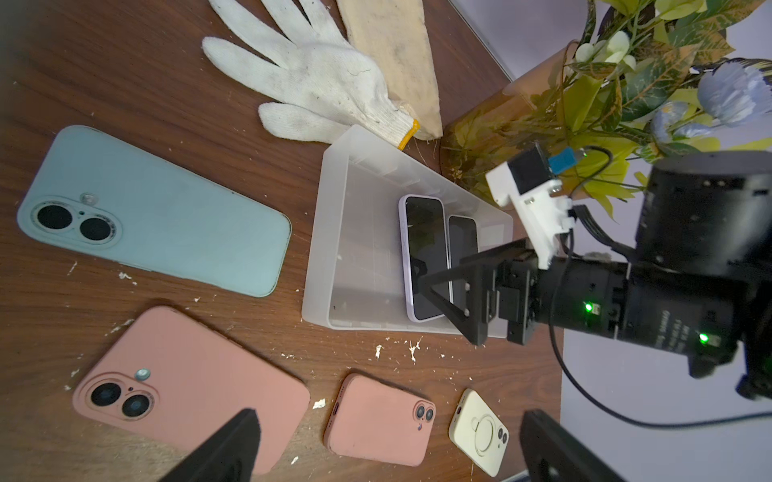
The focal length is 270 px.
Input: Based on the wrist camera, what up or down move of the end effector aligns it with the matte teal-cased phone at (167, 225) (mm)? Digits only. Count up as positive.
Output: +16
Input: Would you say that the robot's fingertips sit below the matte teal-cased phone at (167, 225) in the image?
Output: Yes.
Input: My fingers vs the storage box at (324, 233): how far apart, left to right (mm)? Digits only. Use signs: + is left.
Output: +60
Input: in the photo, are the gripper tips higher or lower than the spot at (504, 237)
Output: Lower.
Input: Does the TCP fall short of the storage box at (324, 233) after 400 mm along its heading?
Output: No.
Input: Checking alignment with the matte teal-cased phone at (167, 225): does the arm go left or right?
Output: left
